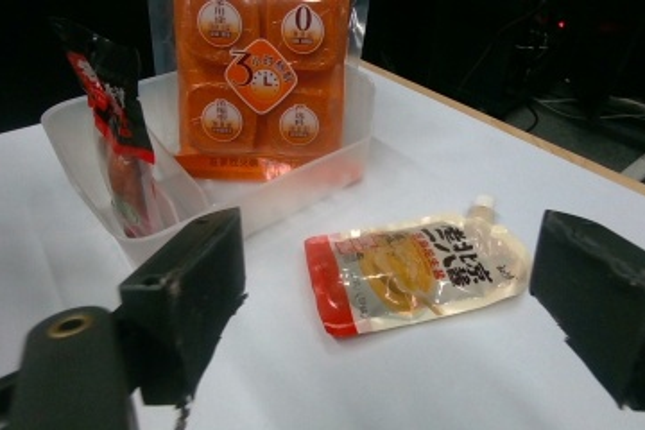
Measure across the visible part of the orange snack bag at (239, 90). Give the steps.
Real size: about 14.4 cm
Endpoints: (180, 90), (343, 90)
Apparent size = 343 - 180 = 163 px
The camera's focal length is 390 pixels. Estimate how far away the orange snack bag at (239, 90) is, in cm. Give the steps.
Depth = focal length * real size / apparent size = 390 * 14.4 / 163 = 34.5 cm
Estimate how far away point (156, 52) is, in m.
0.332
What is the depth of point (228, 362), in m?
0.240
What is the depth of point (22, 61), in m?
0.786
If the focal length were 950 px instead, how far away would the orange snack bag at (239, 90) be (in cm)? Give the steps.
Depth = focal length * real size / apparent size = 950 * 14.4 / 163 = 83.9 cm
